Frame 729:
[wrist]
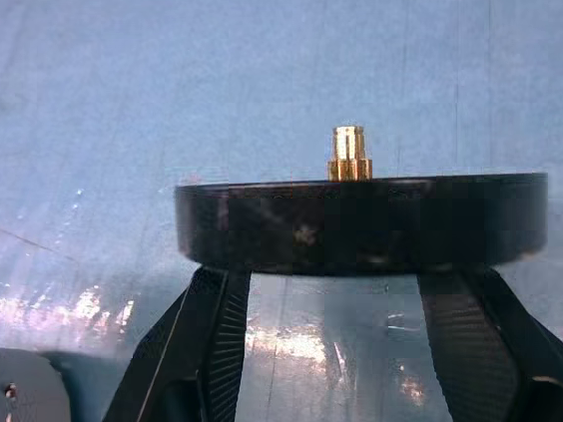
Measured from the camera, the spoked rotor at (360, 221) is 0.058 m away.
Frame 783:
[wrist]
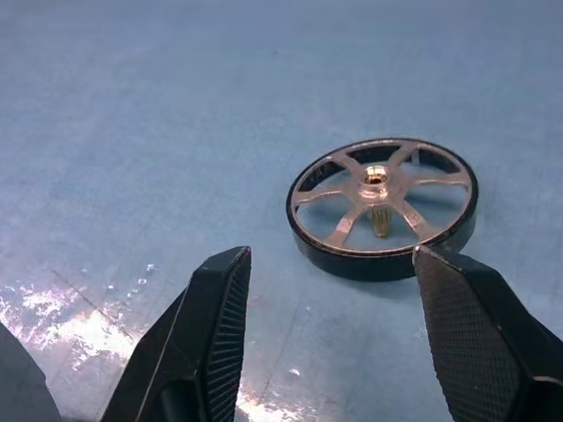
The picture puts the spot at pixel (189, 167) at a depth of 0.265 m.
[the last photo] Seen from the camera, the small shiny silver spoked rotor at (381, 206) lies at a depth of 0.183 m.
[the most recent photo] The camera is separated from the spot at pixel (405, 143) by 0.204 m.
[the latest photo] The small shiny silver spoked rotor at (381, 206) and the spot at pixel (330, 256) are 0.035 m apart.
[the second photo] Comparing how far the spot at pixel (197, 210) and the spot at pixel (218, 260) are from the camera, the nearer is the spot at pixel (218, 260).
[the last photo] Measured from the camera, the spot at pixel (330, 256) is 0.176 m away.
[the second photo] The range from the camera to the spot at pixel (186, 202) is 0.249 m.
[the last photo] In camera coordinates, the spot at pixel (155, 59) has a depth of 0.344 m.
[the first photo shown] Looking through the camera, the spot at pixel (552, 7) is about 0.152 m away.
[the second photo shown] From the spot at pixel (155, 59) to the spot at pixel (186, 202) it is 0.166 m.
